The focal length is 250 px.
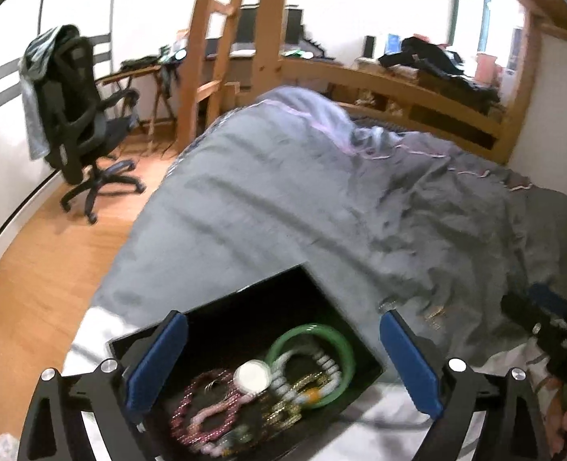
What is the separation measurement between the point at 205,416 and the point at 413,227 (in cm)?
38.4

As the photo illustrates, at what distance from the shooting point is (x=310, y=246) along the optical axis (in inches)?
11.51

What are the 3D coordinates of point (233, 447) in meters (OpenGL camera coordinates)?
(-0.040, -0.171, -0.139)

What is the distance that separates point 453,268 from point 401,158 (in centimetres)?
28.5

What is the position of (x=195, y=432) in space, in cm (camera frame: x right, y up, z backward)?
(-7.1, -15.6, -13.9)

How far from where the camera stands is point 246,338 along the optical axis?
21.3cm

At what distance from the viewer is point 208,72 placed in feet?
5.23

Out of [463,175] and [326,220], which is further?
[463,175]

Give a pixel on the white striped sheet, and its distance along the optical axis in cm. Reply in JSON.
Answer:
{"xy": [328, 455], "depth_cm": 13.1}

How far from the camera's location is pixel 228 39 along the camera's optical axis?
2.054 ft

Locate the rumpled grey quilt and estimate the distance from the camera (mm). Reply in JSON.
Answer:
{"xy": [308, 205], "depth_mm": 356}

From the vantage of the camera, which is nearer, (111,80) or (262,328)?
(262,328)

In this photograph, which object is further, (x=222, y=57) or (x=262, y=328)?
(x=222, y=57)

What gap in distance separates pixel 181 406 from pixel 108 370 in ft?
0.44

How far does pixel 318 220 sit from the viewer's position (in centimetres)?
34.2

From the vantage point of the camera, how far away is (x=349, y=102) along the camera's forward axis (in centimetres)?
170.3

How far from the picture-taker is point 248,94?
805 mm

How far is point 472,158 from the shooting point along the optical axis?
0.62 metres

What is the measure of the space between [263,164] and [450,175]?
0.47m
